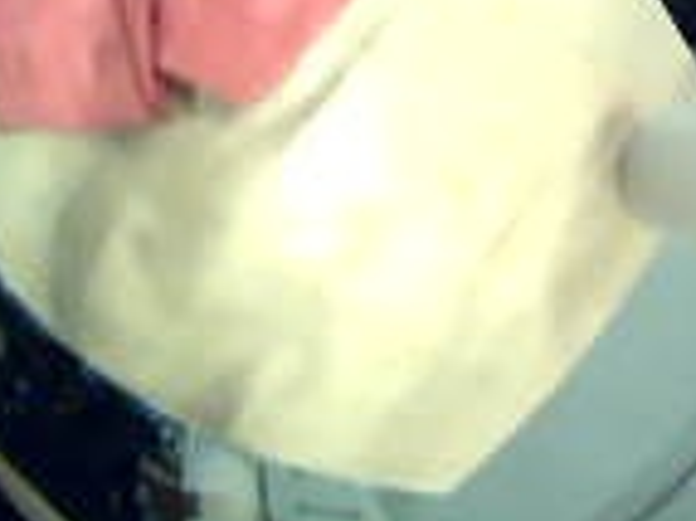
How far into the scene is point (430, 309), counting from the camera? 40.4 centimetres.
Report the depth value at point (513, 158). 32.3 centimetres.
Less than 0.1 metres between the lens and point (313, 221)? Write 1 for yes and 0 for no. 0
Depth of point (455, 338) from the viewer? 43.1 centimetres.
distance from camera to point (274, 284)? 37.2 centimetres.
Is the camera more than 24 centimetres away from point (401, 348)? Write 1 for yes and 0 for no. 1
